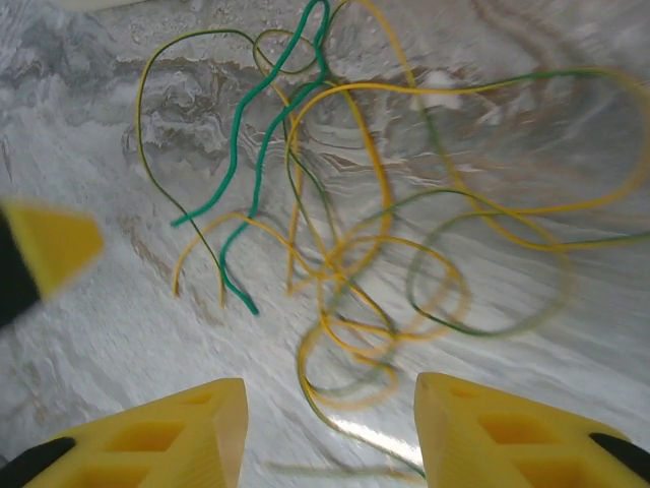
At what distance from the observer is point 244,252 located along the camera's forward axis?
220 mm

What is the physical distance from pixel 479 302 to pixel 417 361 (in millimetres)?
36

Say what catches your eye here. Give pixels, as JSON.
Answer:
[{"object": "green cable", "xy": [244, 298]}]

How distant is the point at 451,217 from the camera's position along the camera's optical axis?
165 millimetres

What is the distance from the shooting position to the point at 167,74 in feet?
0.869

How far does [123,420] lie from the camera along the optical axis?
71 mm

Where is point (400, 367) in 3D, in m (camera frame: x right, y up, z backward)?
(0.032, -0.053, -0.171)

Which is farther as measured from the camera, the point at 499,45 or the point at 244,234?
the point at 244,234

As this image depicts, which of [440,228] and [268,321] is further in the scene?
[268,321]

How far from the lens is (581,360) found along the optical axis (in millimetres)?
139

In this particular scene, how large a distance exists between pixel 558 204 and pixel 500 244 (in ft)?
0.081

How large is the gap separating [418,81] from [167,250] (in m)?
0.179

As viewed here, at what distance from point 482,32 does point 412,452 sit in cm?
17.9

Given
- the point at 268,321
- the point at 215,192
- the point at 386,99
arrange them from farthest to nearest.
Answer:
1. the point at 215,192
2. the point at 268,321
3. the point at 386,99

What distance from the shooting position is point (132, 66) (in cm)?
28.5

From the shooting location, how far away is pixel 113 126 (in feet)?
0.957

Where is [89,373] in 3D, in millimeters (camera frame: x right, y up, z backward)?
(-171, -94, -285)

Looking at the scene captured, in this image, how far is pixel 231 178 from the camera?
229 mm
